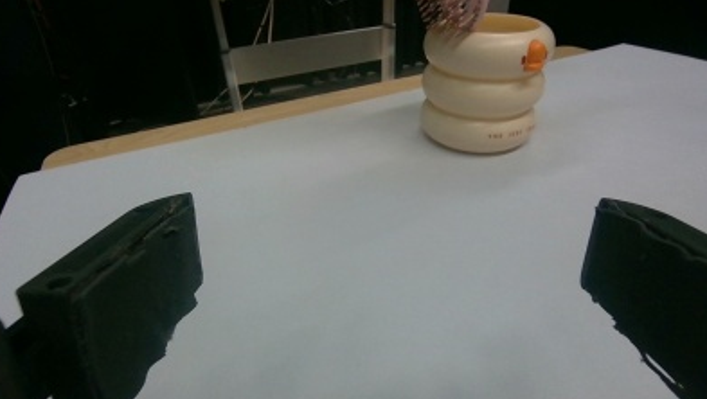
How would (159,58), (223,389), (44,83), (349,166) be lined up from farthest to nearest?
(159,58) → (44,83) → (349,166) → (223,389)

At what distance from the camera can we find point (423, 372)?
0.177m

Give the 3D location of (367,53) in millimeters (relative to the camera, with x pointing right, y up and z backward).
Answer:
(68, 697, -1849)

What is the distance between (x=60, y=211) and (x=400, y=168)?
0.865ft

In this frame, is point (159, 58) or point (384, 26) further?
point (384, 26)

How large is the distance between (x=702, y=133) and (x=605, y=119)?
0.079 metres

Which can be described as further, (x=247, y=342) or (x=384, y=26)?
(x=384, y=26)

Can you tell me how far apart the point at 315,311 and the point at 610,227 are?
15.6cm

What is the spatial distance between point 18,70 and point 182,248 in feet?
4.536

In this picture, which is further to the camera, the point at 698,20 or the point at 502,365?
the point at 698,20

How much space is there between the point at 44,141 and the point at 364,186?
130.0 centimetres

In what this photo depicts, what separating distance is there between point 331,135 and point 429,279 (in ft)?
0.659

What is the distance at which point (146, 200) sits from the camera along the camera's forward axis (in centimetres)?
30.0

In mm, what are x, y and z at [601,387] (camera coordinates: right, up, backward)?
(108, -82, -169)

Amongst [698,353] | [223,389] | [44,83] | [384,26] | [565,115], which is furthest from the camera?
[384,26]

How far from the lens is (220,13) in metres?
1.462

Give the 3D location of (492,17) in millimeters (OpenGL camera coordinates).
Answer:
(124, 163, -345)

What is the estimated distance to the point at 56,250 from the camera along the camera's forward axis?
0.255 metres

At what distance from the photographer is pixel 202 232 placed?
0.265m

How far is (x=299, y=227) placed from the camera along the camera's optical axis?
0.266 meters

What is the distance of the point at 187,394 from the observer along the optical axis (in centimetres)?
17.3

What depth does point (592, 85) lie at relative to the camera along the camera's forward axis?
46.5 cm

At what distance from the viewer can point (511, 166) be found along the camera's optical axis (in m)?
0.322
